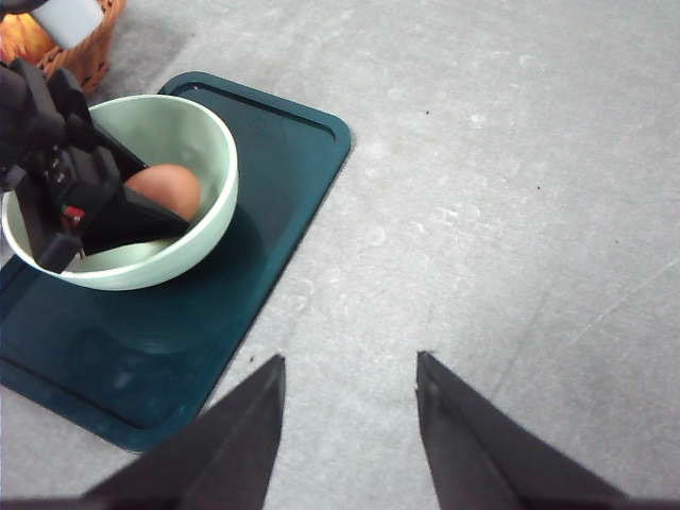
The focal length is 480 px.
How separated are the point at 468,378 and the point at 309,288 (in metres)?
0.11

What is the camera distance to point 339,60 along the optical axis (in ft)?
1.39

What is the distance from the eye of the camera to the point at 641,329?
30.4cm

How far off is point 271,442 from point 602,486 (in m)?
0.07

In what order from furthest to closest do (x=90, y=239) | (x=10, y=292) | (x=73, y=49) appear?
(x=73, y=49), (x=10, y=292), (x=90, y=239)

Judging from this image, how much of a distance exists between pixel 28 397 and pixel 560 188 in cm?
37.3

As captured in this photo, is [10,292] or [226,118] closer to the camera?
[10,292]

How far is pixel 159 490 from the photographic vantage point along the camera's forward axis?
69 mm

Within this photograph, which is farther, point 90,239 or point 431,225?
point 431,225

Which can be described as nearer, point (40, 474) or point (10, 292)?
point (40, 474)

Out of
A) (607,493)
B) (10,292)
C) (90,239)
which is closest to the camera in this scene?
(607,493)

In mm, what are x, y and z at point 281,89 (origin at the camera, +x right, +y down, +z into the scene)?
(-57, -138, 404)

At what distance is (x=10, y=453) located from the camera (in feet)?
0.87

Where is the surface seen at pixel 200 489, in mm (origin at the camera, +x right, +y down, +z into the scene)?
(-22, 34, 70)

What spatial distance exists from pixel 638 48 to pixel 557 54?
7.7 cm

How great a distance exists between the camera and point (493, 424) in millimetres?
87

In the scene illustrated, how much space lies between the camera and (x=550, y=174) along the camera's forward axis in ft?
1.20

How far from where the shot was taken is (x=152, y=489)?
2.71 inches

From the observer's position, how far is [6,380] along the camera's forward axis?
0.911 feet

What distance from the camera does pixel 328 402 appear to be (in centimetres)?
28.1

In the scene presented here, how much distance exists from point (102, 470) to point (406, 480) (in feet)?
0.54

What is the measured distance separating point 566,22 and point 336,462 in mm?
434

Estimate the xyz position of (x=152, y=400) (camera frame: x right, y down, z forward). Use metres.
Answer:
(-0.113, 0.084, 0.277)
